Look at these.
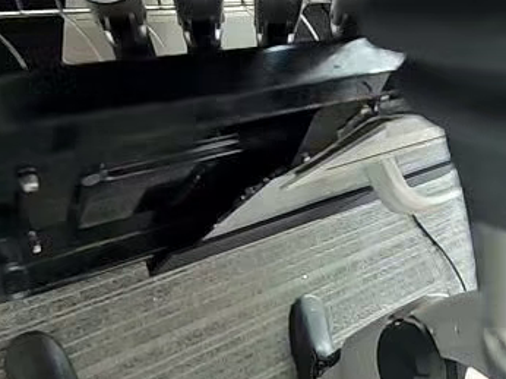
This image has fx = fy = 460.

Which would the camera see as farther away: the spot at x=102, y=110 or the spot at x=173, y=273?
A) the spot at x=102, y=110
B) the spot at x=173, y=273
B
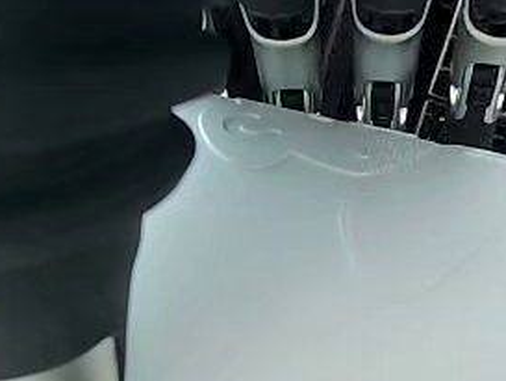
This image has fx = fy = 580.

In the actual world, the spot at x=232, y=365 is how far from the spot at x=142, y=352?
1.7 centimetres.
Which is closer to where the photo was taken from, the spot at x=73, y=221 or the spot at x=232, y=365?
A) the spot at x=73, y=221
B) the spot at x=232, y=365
A
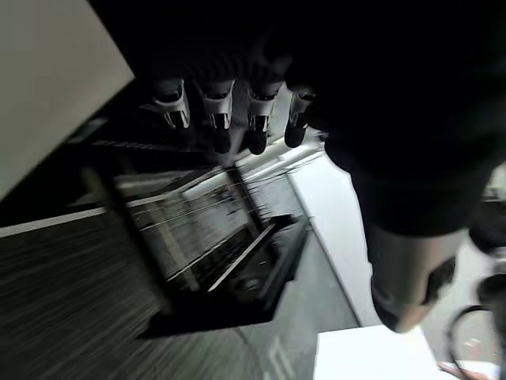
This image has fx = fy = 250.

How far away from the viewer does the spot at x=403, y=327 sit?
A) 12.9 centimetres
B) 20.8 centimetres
A
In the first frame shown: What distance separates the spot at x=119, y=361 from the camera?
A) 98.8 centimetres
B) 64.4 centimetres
B
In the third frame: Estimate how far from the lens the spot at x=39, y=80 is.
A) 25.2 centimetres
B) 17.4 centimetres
B
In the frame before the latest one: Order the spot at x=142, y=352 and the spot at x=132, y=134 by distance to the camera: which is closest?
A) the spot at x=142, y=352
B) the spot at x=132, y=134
B
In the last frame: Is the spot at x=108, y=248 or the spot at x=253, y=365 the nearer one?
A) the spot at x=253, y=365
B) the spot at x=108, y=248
B
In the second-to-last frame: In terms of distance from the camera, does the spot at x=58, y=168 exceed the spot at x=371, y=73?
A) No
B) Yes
A
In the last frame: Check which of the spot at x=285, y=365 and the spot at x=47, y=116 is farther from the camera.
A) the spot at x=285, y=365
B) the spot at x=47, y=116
A
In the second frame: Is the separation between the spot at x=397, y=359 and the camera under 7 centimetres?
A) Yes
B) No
B
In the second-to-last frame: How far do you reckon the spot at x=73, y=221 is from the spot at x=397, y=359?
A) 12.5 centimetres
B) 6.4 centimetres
B
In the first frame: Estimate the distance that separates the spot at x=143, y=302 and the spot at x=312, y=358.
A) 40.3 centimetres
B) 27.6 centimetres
B
